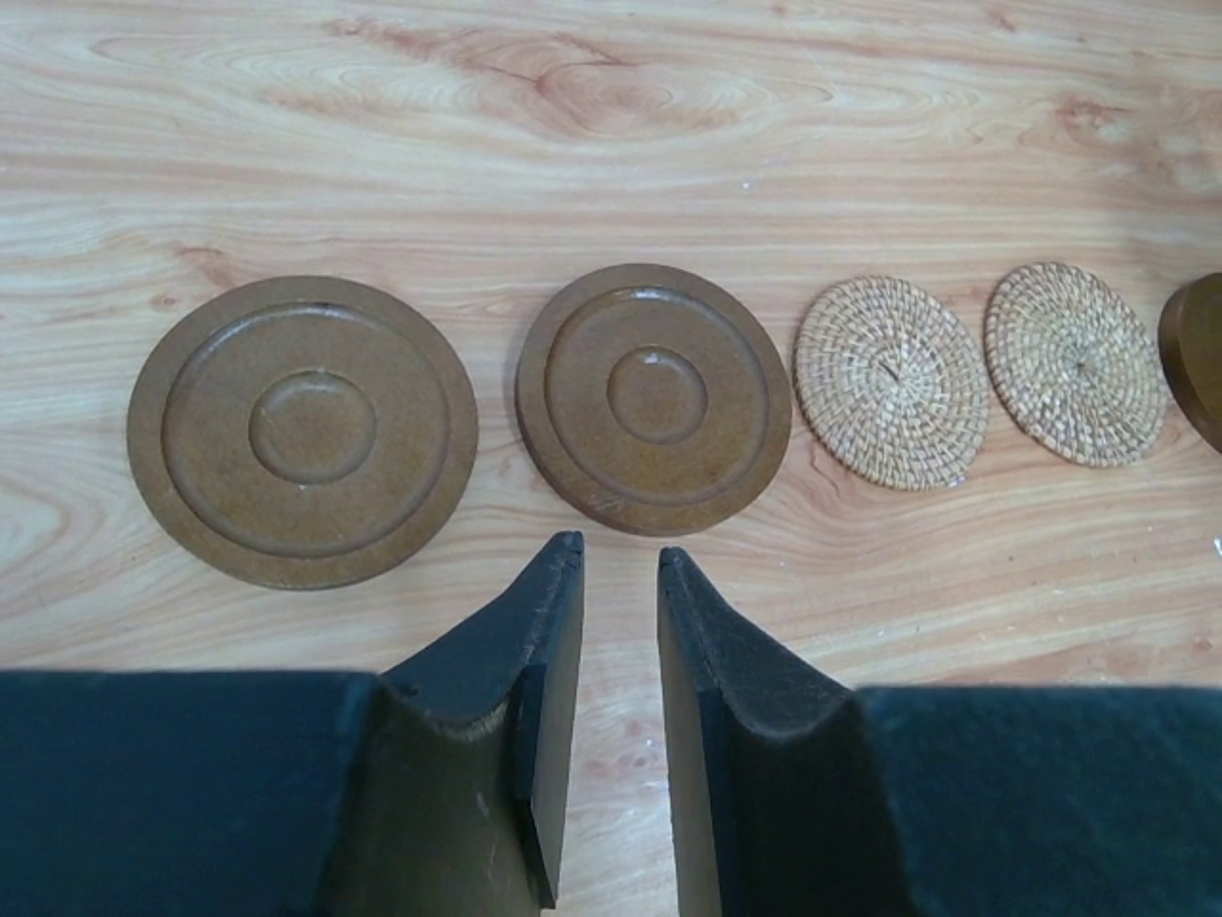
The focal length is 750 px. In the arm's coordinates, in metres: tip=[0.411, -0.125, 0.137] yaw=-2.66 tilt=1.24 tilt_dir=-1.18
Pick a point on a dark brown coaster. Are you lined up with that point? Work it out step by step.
Dark brown coaster: pixel (302, 430)
Where the gripper would land, going straight down: (531, 632)
Gap right in the image: about -0.084 m
Gap up in the image: about 0.061 m
Image right, in the arm's axes = (cos(yaw), sin(yaw)) = (cos(-2.66), sin(-2.66)) = (-0.886, -0.463)
Image up, in the arm's axes = (-sin(yaw), cos(yaw)) = (0.463, -0.886)
Move = gap right * image right + gap up * image up = -0.084 * (-0.886, -0.463) + 0.061 * (0.463, -0.886) = (0.103, -0.015) m
New position = tip + move = (0.411, -0.125) + (0.103, -0.015) = (0.514, -0.140) m
Distance to move = sqrt(0.103^2 + (-0.015)^2) = 0.104 m
Lined up (within 0.02 m)? 0.104 >= 0.02, so no
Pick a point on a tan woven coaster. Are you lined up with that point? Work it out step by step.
Tan woven coaster: pixel (888, 371)
Where the gripper would land, going straight down: (531, 632)
Gap right in the image: about 0.148 m
Gap up in the image: about 0.120 m
Image right, in the arm's axes = (cos(yaw), sin(yaw)) = (cos(-2.66), sin(-2.66)) = (-0.886, -0.463)
Image up, in the arm's axes = (-sin(yaw), cos(yaw)) = (0.463, -0.886)
Move = gap right * image right + gap up * image up = 0.148 * (-0.886, -0.463) + 0.120 * (0.463, -0.886) = (-0.076, -0.175) m
New position = tip + move = (0.411, -0.125) + (-0.076, -0.175) = (0.335, -0.300) m
Distance to move = sqrt((-0.076)^2 + (-0.175)^2) = 0.191 m
Lined up (within 0.02 m)? 0.191 >= 0.02, so no
